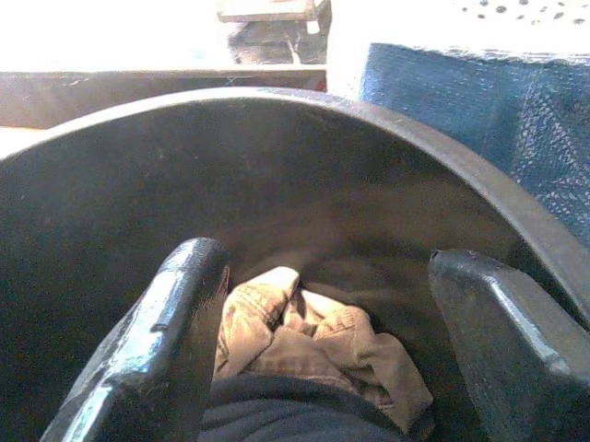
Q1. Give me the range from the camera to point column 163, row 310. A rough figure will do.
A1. Close to 65 millimetres.

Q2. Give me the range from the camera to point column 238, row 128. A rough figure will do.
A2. Close to 183 millimetres.

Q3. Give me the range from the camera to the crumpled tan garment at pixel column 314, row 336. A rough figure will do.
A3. Close to 266 millimetres.

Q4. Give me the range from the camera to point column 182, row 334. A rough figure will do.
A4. Close to 64 millimetres.

